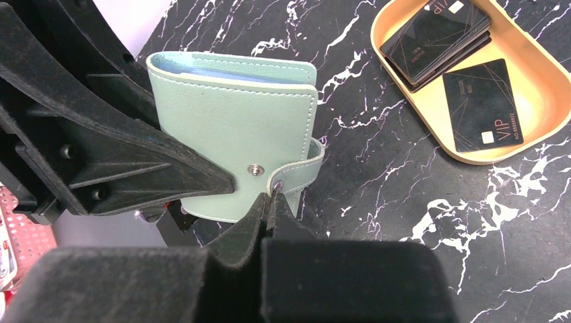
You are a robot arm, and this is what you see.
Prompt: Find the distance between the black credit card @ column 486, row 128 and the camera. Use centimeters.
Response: 27.6 cm

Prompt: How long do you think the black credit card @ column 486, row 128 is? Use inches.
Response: 3.3 in

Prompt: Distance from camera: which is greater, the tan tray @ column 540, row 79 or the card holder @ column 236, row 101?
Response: The tan tray

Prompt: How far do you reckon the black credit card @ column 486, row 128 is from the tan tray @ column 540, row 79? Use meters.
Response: 0.057 m

